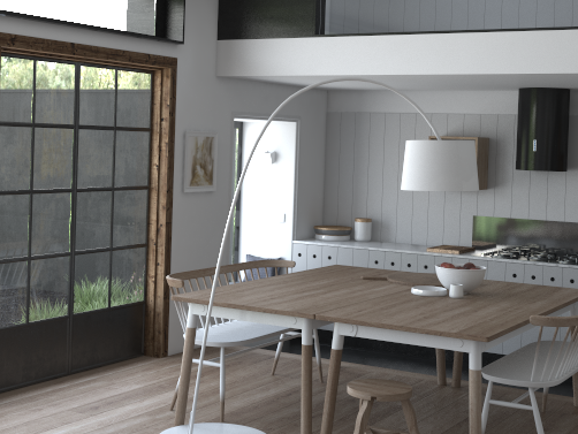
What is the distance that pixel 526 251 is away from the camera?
8.79 m

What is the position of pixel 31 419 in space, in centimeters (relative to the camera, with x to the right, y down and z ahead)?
(-148, 117, 591)

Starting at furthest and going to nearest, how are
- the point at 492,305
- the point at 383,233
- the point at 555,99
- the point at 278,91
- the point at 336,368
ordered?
the point at 383,233 → the point at 278,91 → the point at 555,99 → the point at 492,305 → the point at 336,368

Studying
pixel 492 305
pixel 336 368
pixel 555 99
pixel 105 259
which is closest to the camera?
pixel 336 368

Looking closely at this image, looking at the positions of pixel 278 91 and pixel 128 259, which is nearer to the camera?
pixel 128 259

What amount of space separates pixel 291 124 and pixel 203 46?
1.63 meters

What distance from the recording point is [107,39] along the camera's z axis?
688 cm

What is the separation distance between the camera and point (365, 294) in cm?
613

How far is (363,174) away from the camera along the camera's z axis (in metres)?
9.53

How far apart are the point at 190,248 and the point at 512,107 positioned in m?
3.08

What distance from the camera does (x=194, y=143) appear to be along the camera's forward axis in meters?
7.80

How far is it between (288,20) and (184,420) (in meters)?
3.22

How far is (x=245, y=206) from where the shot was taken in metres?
9.54

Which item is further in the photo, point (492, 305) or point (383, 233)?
point (383, 233)

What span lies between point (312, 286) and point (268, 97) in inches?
110

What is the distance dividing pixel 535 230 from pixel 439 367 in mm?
2155

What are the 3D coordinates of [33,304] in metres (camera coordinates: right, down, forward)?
(-1.67, 0.57, 6.66)

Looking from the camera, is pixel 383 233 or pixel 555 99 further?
pixel 383 233

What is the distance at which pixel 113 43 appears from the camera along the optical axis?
6.93 m

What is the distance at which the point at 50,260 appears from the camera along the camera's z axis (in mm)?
6763

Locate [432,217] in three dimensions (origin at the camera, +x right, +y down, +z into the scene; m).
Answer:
(1.29, 0.00, 9.21)

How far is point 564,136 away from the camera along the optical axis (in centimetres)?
831

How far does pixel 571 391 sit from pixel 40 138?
14.0 feet
